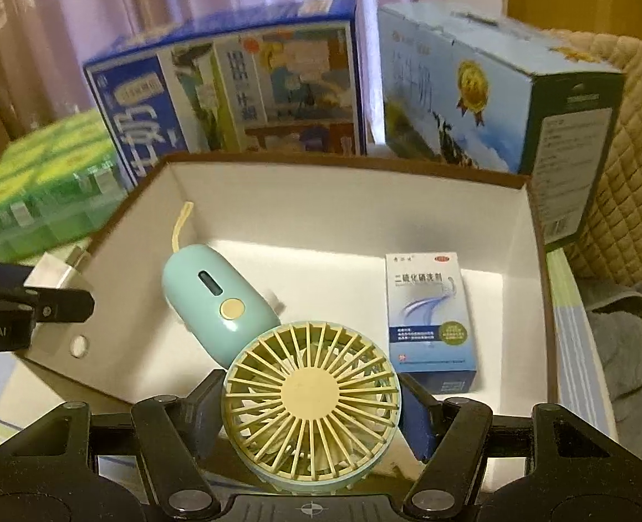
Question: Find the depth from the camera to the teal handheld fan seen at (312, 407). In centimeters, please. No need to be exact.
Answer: 12 centimeters

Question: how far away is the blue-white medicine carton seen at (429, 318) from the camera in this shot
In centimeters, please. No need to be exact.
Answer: 31 centimeters

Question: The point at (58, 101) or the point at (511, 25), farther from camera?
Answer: the point at (58, 101)

